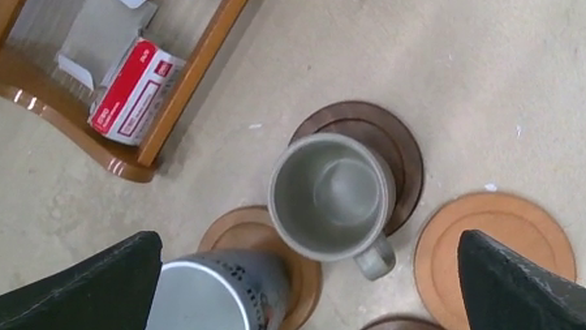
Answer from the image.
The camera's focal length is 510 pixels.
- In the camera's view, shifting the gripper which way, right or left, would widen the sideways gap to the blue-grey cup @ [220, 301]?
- right
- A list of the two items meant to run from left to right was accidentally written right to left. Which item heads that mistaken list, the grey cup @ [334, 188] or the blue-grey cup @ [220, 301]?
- the grey cup
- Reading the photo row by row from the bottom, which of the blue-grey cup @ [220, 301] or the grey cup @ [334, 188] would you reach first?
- the blue-grey cup
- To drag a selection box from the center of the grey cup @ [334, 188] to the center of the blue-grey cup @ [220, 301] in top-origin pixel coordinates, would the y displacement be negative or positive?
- positive
